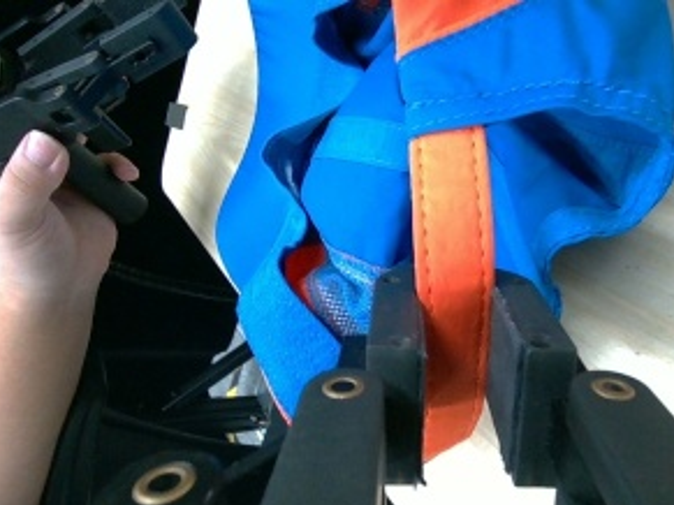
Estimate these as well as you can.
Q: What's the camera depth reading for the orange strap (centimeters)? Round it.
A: about 9 cm
